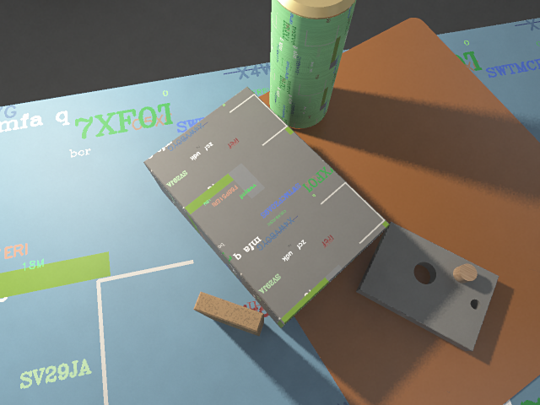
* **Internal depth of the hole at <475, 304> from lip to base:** 0.9 cm
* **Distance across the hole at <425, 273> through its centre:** 1.7 cm
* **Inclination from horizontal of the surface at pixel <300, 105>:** 90 degrees
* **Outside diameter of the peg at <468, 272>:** 1.3 cm
